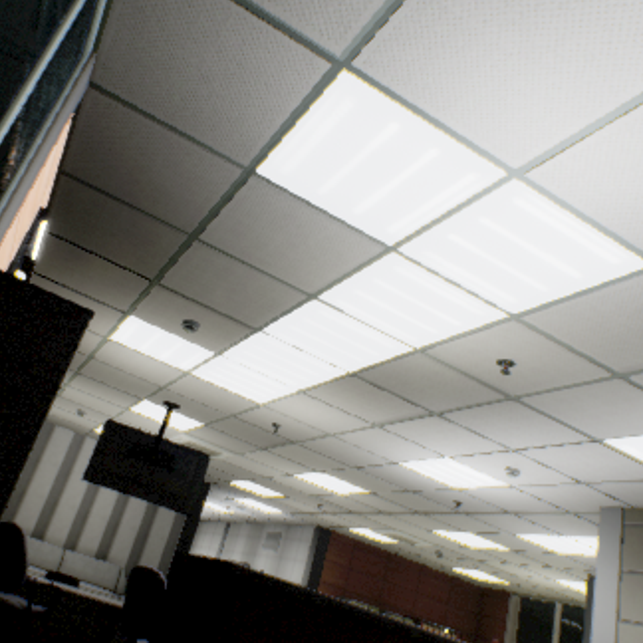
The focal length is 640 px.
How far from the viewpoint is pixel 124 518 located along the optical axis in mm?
13046

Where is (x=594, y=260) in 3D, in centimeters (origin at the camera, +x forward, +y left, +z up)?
(358, -145, 33)

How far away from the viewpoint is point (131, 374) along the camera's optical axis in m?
7.96

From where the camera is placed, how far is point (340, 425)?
7.54 metres

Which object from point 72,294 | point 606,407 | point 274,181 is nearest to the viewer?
point 274,181

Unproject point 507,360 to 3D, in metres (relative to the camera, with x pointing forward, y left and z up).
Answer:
(4.88, -1.36, -0.29)

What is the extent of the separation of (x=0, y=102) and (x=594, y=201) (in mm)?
2626

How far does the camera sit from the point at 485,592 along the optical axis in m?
17.0

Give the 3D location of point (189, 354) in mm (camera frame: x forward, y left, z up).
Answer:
(6652, 1426, -346)

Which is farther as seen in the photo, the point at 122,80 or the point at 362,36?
the point at 122,80

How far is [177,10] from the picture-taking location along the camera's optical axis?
2681 millimetres

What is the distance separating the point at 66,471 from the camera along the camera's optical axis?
41.7ft

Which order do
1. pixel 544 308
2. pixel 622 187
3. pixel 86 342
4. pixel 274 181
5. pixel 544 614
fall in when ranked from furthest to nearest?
pixel 544 614 → pixel 86 342 → pixel 544 308 → pixel 274 181 → pixel 622 187

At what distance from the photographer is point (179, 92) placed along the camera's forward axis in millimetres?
3128

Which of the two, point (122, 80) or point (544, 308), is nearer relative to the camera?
point (122, 80)

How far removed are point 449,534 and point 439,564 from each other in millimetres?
4257

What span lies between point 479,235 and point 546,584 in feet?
40.7

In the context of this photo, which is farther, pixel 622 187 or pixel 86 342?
pixel 86 342

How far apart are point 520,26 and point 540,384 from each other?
10.8 ft

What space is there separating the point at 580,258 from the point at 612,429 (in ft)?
8.42

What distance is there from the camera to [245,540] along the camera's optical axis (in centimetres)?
1862

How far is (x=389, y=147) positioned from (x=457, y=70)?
0.57m

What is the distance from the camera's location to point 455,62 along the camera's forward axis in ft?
8.58
